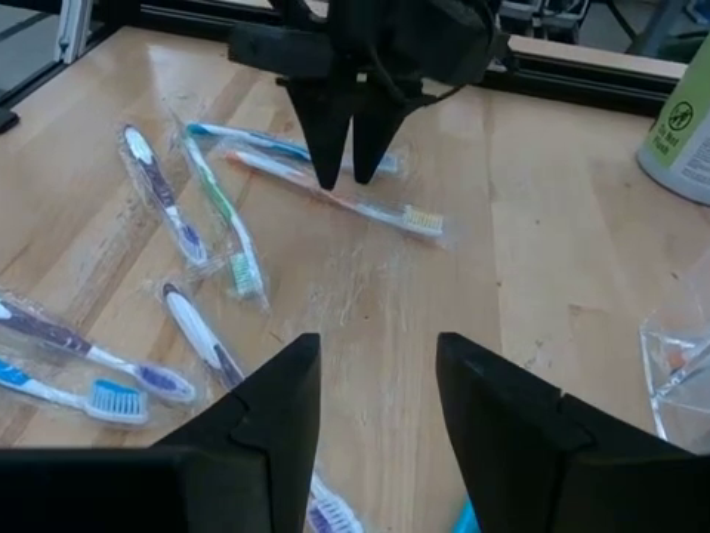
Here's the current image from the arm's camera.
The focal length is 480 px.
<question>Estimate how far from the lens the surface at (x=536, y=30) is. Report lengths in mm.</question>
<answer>1928</answer>
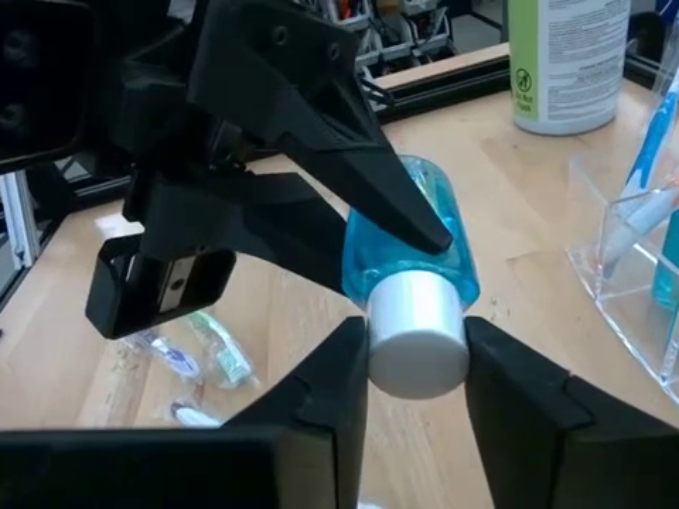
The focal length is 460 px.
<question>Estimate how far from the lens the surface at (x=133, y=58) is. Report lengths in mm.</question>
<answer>128</answer>
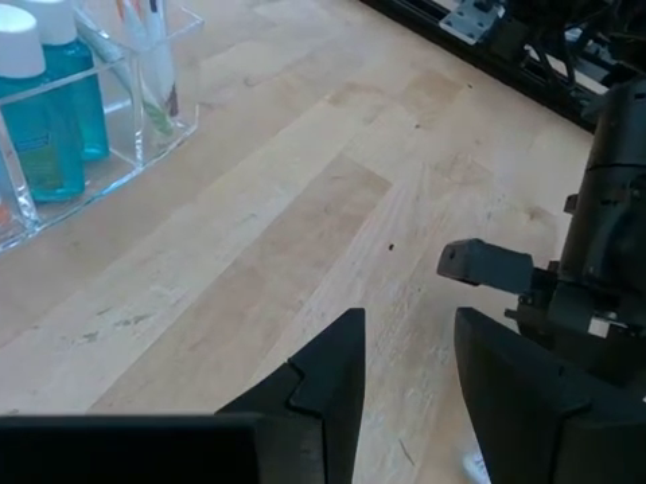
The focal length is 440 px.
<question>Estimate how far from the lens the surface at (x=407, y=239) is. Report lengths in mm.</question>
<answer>298</answer>
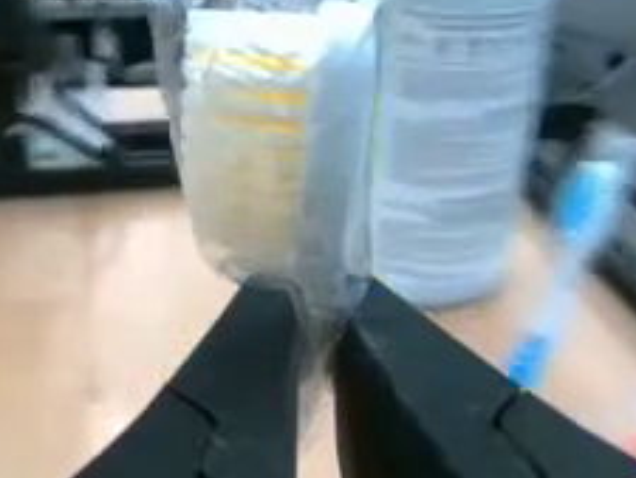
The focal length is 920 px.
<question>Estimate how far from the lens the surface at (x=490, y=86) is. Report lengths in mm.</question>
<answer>458</answer>
